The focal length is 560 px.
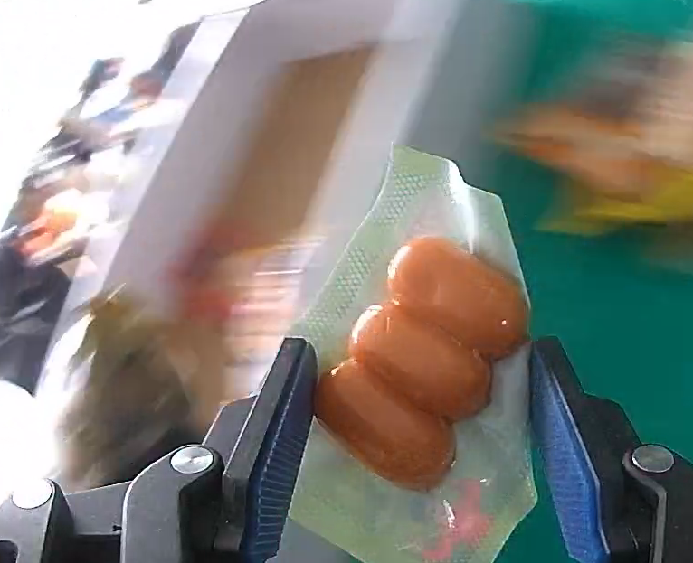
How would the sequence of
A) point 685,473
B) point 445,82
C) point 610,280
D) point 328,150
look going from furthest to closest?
point 328,150 > point 445,82 > point 610,280 > point 685,473

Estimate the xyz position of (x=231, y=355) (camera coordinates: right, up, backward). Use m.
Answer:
(-0.092, -0.060, -0.437)

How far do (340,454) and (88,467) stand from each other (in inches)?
3.97

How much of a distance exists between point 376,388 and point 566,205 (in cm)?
24.4

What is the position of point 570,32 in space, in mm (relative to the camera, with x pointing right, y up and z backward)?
(165, 183, -361)

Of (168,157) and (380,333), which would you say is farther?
(168,157)

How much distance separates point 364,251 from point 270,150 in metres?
0.448

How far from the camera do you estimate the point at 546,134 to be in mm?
310

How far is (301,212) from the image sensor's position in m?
0.481

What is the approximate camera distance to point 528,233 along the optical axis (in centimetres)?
32.7

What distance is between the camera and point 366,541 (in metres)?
0.125

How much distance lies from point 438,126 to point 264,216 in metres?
0.231

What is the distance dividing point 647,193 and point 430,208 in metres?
0.181

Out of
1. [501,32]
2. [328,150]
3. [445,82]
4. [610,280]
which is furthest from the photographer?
[328,150]

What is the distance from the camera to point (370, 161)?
0.965 feet

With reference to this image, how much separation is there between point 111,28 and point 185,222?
1094 mm

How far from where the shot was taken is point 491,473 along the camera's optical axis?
118 millimetres

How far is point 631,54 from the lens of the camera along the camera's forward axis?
1.024 feet

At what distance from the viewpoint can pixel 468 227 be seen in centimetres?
12.4

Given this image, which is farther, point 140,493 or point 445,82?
point 445,82

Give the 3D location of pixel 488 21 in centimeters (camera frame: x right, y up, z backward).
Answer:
(10.0, 18.6, -35.9)

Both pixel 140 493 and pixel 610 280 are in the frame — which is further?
pixel 610 280

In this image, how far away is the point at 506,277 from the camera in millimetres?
118
